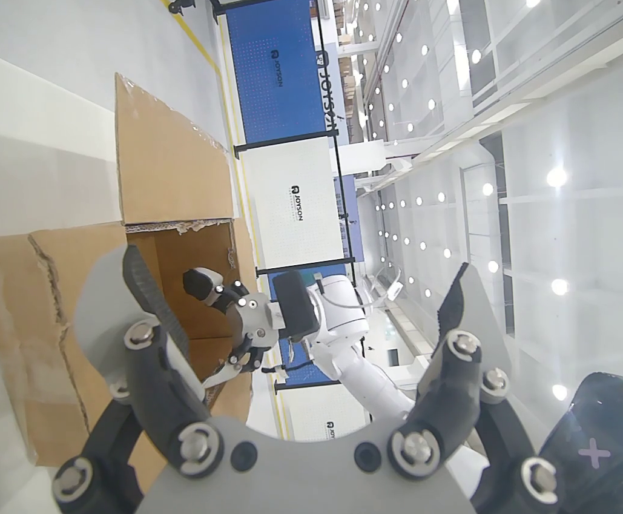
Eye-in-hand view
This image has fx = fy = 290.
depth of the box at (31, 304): 10 inches
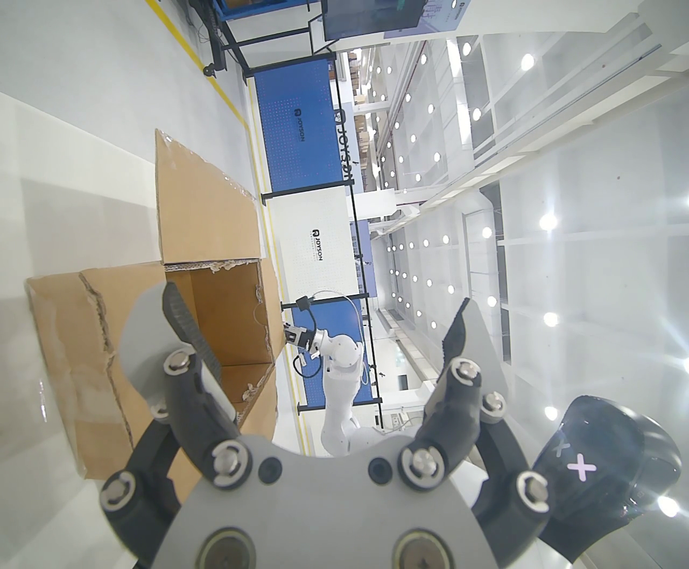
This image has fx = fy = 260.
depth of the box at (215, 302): 21 inches
